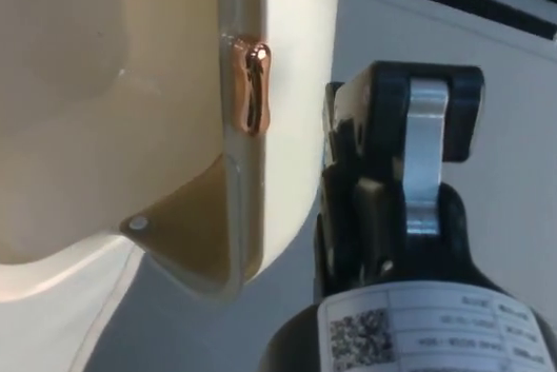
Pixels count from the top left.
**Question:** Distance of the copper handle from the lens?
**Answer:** Estimated at 10.0 inches.

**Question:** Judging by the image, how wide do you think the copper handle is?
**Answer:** Somewhere near 0.5 inches.

